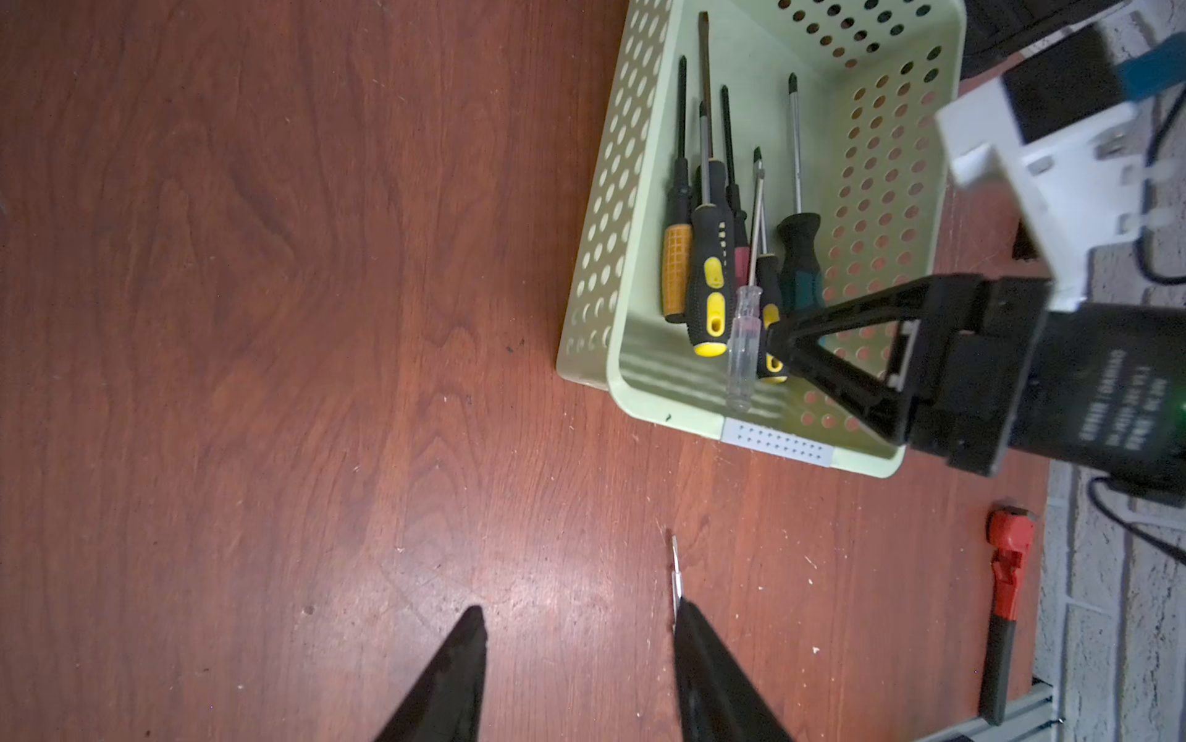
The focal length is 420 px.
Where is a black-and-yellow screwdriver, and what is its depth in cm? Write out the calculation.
Pixel: (710, 295)
Endpoints: (706, 356), (716, 204)
Size in pixels = √((716 − 706)² + (356 − 204)²) = 152 px
Actual size ≈ 8.9 cm
Distance from the camera = focal length × actual size / size in pixels = 420 × 8.9 / 152 = 24.6 cm
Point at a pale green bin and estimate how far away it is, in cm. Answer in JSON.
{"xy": [871, 55], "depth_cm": 31.0}
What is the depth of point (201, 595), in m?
0.180
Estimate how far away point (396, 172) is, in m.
0.210
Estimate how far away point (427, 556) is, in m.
0.218
